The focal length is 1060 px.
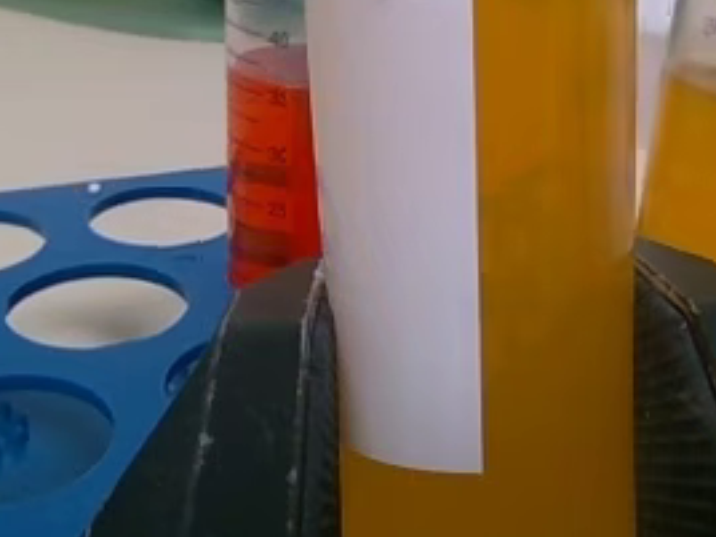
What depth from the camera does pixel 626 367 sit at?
3.39 inches

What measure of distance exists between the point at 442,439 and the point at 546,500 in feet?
0.033

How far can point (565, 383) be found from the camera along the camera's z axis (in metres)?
0.082

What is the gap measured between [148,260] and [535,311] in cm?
10.8

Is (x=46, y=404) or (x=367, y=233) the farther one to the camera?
(x=46, y=404)

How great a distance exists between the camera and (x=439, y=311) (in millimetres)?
79

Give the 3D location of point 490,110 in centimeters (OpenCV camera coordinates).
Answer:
(0.9, -1.1, 7.6)

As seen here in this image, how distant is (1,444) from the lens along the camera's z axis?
0.454ft

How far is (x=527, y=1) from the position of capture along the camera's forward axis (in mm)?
74

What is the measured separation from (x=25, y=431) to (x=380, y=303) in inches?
3.01

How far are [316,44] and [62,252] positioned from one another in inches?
4.24

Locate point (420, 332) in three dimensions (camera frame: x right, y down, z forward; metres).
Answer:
(0.005, 0.005, 0.080)

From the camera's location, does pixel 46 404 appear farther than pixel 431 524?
Yes

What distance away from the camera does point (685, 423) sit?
7.4 cm

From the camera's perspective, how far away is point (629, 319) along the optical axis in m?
0.087

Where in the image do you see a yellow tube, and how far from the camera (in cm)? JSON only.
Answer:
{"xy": [463, 126], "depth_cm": 7.6}

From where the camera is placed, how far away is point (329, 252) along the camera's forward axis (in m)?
0.086
